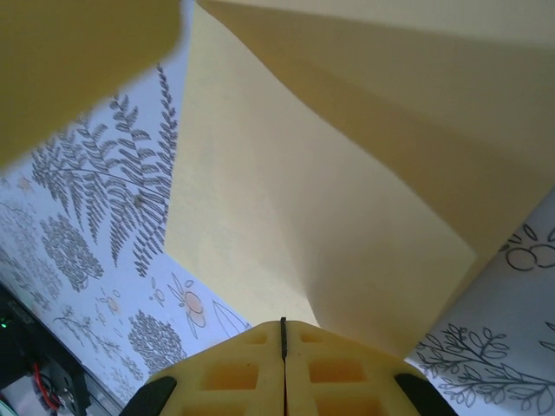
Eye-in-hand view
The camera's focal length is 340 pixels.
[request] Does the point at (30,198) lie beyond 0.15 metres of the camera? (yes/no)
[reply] Yes
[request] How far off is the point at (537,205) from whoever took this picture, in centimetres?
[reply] 6.3
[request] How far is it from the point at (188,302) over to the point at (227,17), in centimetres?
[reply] 11.1
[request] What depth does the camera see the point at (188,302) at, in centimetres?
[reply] 14.6
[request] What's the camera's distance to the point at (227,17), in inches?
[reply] 3.5
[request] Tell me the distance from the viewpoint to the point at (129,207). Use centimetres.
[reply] 14.8
